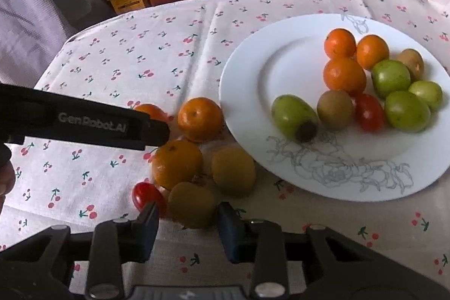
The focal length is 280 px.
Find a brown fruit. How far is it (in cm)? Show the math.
Location: (191, 204)
Edges: (186, 226), (196, 185)
Apparent size = √((196 - 186)² + (226 - 185)²) = 42 px
True size ≈ 2.2 cm
Depth = focal length · true size / apparent size = 280 · 2.2 / 42 = 14.7 cm
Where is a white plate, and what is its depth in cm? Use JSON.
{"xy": [284, 59], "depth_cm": 23.2}
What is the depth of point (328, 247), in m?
0.071
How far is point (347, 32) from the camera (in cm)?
19.3
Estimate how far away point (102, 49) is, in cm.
35.3
